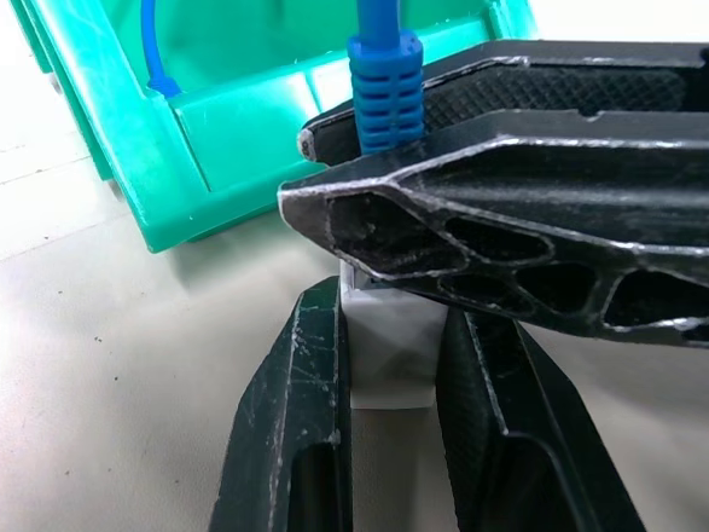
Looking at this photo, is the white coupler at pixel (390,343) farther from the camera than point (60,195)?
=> Nope
